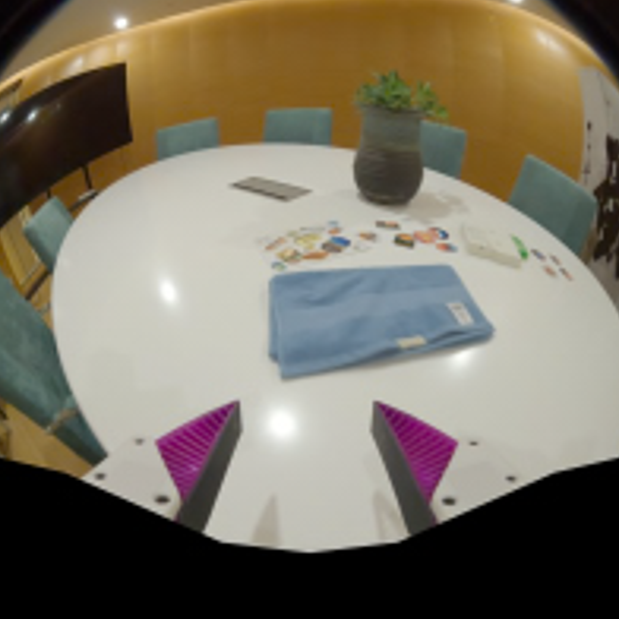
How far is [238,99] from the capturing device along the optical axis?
2.475 metres

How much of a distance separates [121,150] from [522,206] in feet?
12.875

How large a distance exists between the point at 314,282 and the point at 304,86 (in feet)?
10.121

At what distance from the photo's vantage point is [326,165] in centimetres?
103.6

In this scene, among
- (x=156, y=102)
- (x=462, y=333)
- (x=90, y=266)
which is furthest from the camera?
(x=156, y=102)

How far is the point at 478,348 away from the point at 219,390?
36.8 cm

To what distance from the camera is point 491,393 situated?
0.300m

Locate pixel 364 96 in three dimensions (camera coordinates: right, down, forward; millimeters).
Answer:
(141, -539, 535)

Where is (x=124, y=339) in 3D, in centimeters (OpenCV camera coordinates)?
(-30.5, 5.2, 38.0)

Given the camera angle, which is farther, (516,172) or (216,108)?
(216,108)

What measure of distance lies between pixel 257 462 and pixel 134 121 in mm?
3716

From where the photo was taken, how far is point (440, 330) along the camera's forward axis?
359 millimetres

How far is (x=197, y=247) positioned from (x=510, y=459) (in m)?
0.684

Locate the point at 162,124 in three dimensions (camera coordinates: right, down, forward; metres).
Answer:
(-1.789, -2.224, 2.412)

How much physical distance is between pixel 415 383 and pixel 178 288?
424 mm

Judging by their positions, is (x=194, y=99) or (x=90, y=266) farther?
(x=194, y=99)

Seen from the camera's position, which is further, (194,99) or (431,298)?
(194,99)

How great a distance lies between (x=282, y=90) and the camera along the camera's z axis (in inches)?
94.28

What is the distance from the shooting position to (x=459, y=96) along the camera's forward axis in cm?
170.1

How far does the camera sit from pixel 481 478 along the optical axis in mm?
69

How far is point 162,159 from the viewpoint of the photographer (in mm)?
1614

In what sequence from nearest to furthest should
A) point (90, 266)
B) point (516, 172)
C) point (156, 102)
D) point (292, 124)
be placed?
point (90, 266), point (292, 124), point (516, 172), point (156, 102)

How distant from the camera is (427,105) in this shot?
569 millimetres
